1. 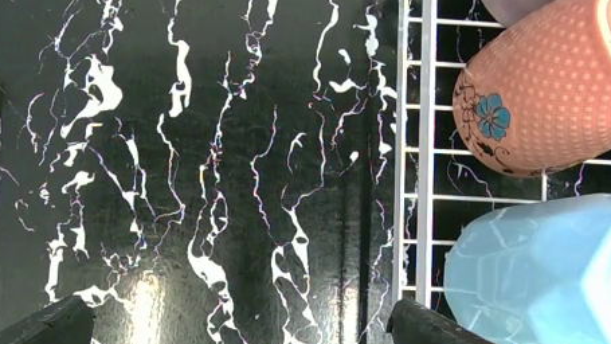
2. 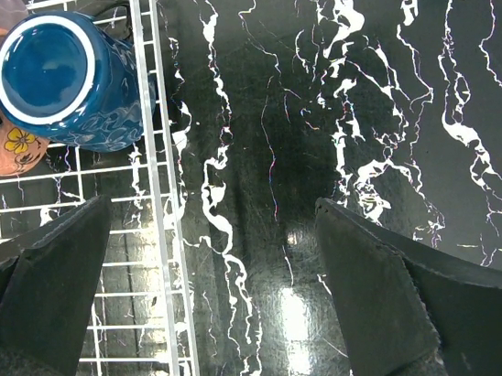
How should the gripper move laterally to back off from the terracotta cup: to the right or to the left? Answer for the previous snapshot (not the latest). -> Left.
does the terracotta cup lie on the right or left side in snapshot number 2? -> Left.
